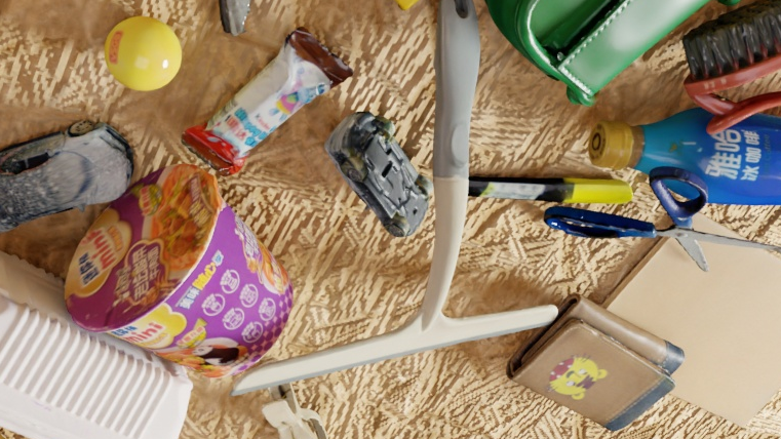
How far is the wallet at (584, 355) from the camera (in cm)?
71.7
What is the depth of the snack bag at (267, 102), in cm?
55.1
